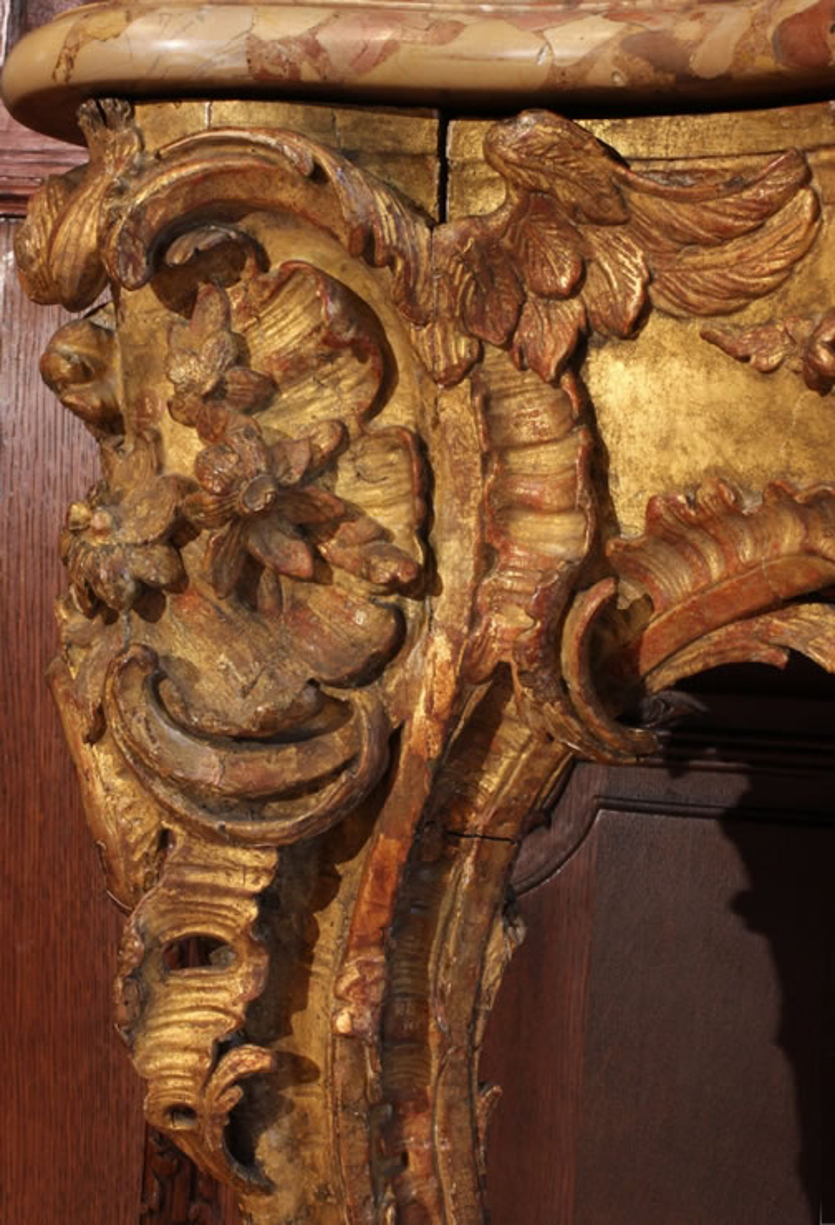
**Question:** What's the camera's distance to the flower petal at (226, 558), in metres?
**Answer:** About 0.95 metres from the camera.

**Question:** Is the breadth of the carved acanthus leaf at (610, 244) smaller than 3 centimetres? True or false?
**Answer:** false

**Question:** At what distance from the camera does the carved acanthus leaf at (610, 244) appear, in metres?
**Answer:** Maybe 0.91 metres.

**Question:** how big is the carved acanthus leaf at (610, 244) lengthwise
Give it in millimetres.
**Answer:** I'd say 128 millimetres.

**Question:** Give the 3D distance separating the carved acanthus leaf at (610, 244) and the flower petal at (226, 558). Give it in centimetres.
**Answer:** 17 centimetres

